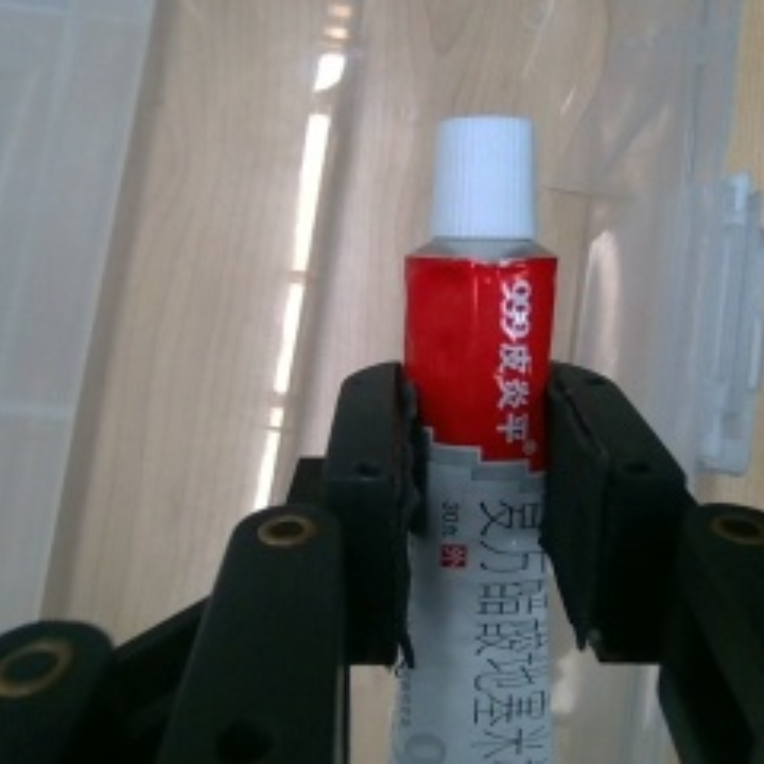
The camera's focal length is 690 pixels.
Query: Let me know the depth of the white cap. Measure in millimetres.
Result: The camera depth at the white cap is 99 mm.
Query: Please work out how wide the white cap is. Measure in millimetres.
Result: A gripper closing on the white cap needs an opening of about 14 mm.
